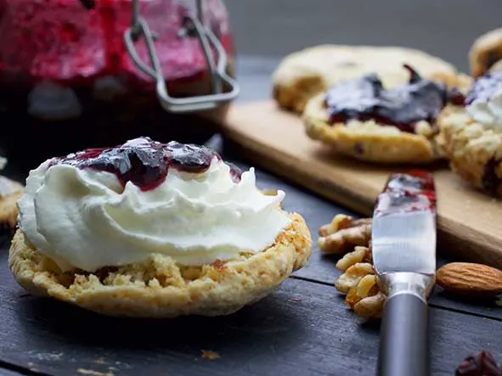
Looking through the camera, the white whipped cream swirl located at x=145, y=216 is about 34 centimeters away.
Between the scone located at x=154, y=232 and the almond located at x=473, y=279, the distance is 9 centimeters.
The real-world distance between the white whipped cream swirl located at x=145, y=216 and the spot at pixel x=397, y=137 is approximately 14 centimeters.
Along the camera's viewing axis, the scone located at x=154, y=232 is 34 centimeters out.
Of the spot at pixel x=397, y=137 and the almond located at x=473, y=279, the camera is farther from the spot at pixel x=397, y=137.
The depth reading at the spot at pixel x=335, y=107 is 48 centimeters.
